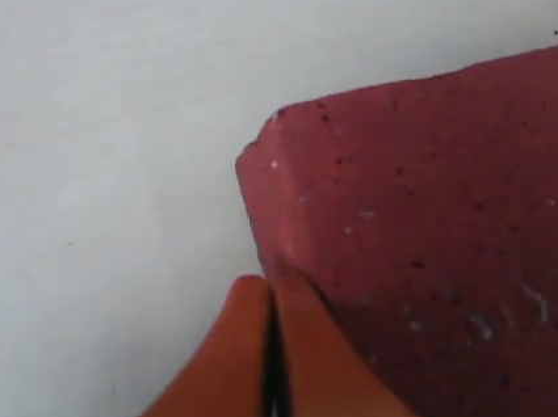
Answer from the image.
**Question:** Figure out whether the spot at x=338, y=158 or the spot at x=171, y=100 is nearer the camera. Answer in a sentence.
**Answer:** Comparing the spot at x=171, y=100 with the spot at x=338, y=158, the nearer to the camera is the spot at x=338, y=158.

**Question:** Figure out whether the spot at x=235, y=76 or the spot at x=321, y=177 is nearer the camera. Answer in a sentence.
**Answer:** Comparing the spot at x=321, y=177 with the spot at x=235, y=76, the nearer to the camera is the spot at x=321, y=177.

**Question:** Figure out whether the spot at x=448, y=50 or the spot at x=139, y=274 is nearer the camera. Answer in a sentence.
**Answer:** Comparing the spot at x=139, y=274 with the spot at x=448, y=50, the nearer to the camera is the spot at x=139, y=274.

**Question:** what is distance of the spot at x=139, y=396 to the camera
Use inches. Answer in a sentence.
**Answer:** The spot at x=139, y=396 appears at a camera distance of 6.0 inches.

**Question:** distance the spot at x=139, y=274 and the spot at x=139, y=396
Use inches. Answer in a sentence.
**Answer:** The distance of the spot at x=139, y=274 from the spot at x=139, y=396 is about 1.1 inches.

